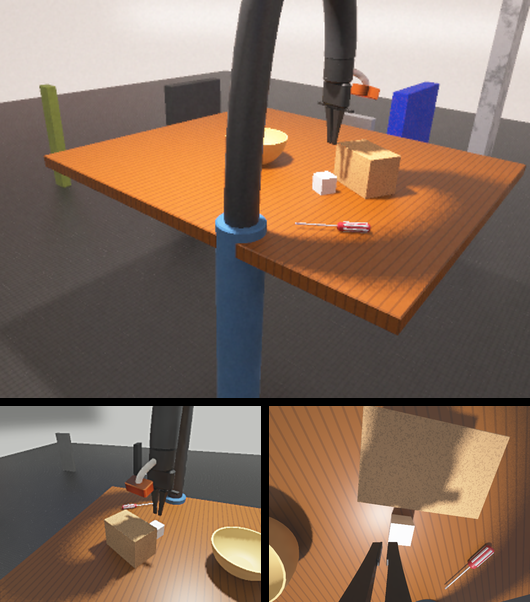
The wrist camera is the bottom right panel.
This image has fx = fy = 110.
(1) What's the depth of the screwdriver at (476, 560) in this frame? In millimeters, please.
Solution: approx. 223 millimeters
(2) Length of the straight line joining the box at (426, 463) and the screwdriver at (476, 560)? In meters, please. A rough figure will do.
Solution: approx. 0.23 meters
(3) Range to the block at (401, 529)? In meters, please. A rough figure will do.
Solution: approx. 0.17 meters
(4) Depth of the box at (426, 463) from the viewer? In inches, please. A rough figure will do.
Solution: approx. 4 inches
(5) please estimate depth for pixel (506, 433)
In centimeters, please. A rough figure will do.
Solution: approx. 17 centimeters
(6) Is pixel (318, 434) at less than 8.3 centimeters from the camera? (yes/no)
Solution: no
